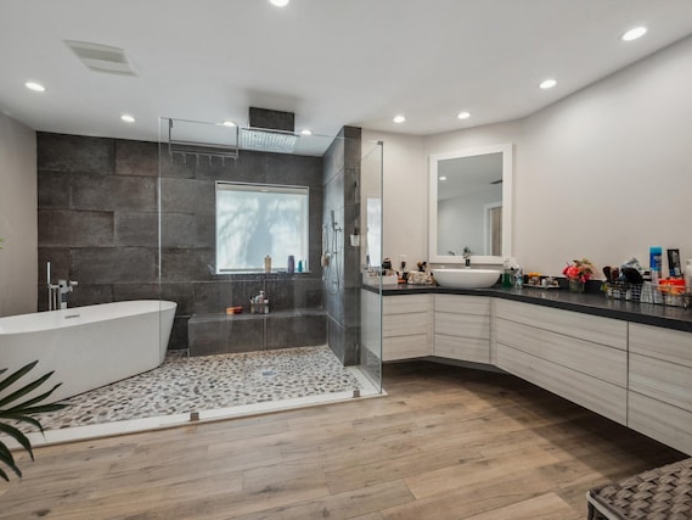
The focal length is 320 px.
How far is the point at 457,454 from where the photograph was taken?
194 centimetres

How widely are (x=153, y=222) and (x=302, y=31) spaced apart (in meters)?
2.92

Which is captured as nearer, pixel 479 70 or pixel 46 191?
pixel 479 70

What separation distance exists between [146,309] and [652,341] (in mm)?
4117

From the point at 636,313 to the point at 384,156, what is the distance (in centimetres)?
253

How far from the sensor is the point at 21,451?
1.94m

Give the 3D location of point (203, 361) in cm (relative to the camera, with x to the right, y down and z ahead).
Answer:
(-141, 100, 315)

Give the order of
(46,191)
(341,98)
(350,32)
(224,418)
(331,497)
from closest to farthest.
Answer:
1. (331,497)
2. (350,32)
3. (224,418)
4. (341,98)
5. (46,191)

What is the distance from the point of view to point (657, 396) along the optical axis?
1.64 meters

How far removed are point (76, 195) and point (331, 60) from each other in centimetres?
333

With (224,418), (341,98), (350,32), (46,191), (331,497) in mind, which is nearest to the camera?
(331,497)

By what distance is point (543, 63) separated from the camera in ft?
7.52

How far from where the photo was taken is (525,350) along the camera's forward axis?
2393 mm

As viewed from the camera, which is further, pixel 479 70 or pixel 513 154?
pixel 513 154

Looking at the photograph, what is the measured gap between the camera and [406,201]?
354cm

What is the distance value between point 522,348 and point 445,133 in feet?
7.59

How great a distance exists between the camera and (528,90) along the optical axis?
265 cm

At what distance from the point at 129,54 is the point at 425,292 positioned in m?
2.90

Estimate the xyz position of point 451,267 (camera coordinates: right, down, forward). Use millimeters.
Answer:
(1127, 80, 3429)

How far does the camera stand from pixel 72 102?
2.87 meters

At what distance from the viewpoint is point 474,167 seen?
3349 mm

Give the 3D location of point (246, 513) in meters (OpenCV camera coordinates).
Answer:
(-0.48, 1.22, 1.54)

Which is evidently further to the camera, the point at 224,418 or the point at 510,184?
the point at 510,184
